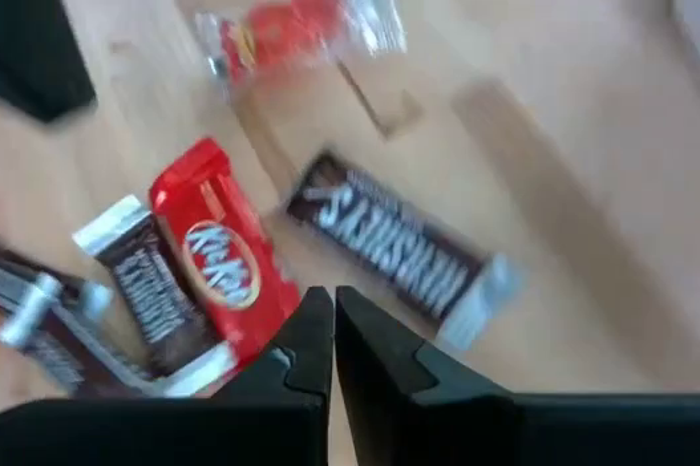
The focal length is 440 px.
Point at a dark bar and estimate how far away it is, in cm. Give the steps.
Position in the image: (393, 252)
Edges: (308, 165), (492, 316)
Span in pixels = √((492 - 308)² + (316 - 165)²) = 238 px
Real span ≈ 8.0 cm
Distance from the camera = focal length · real span / span in pixels = 440 · 8.0 / 238 = 14.8 cm
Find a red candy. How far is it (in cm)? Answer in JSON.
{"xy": [219, 259], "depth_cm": 15.5}
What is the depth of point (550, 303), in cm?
13.3
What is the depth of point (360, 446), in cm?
8.2
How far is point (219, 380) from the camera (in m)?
0.157
